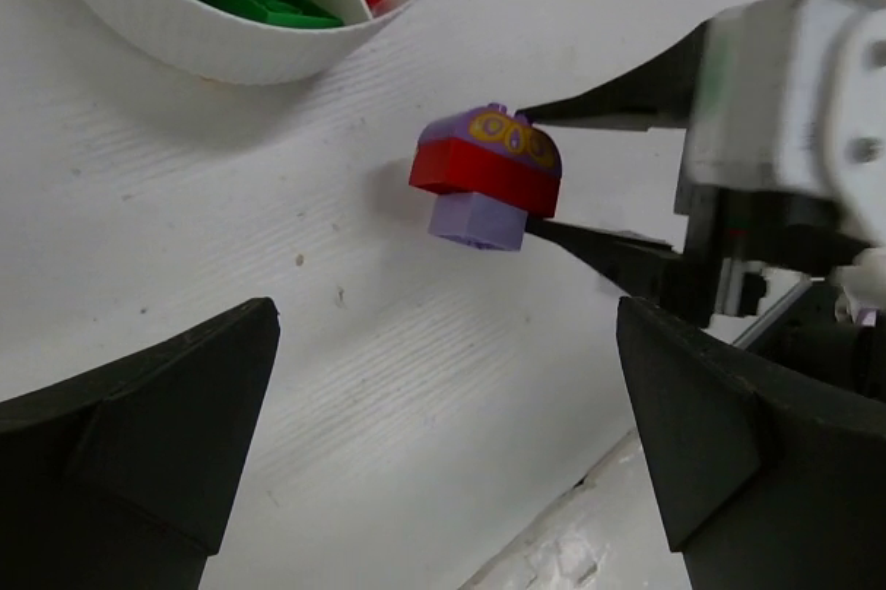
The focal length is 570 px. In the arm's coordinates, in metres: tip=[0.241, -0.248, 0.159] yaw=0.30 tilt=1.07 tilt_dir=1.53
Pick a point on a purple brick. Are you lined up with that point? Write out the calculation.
Purple brick: at (476, 221)
Where the gripper would land if lowered straight down: (293, 304)
Gap right in the picture ≈ 0.057 m
Gap up in the picture ≈ 0.036 m
Picture right, in the arm's axes = (cos(yaw), sin(yaw)) = (cos(0.30), sin(0.30)) = (0.955, 0.296)
Picture up, in the arm's axes = (-sin(yaw), cos(yaw)) = (-0.296, 0.955)
Move = gap right × picture right + gap up × picture up = 0.057 × (0.955, 0.296) + 0.036 × (-0.296, 0.955) = (0.044, 0.051) m
Target = tip + move = (0.241, -0.248) + (0.044, 0.051) = (0.285, -0.197) m
Distance to move = √(0.044² + 0.051²) = 0.067 m
Lined up (within 0.02 m)? 0.067 ≥ 0.02, so no
